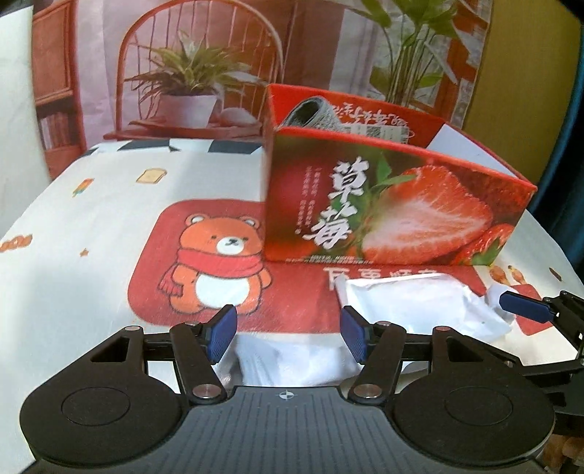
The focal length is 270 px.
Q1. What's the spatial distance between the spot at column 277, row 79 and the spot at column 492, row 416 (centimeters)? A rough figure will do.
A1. 64 centimetres

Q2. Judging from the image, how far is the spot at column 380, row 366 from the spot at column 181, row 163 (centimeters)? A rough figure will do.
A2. 41 centimetres

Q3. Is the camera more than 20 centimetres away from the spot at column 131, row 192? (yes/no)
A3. yes

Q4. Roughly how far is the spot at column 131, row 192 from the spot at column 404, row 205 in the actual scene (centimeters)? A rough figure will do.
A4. 33 centimetres

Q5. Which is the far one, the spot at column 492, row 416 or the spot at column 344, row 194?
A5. the spot at column 344, row 194

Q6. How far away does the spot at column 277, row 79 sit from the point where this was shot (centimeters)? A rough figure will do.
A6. 53 centimetres

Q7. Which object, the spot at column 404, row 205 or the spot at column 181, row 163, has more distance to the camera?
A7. the spot at column 181, row 163

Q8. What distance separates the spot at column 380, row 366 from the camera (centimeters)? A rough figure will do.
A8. 7 centimetres

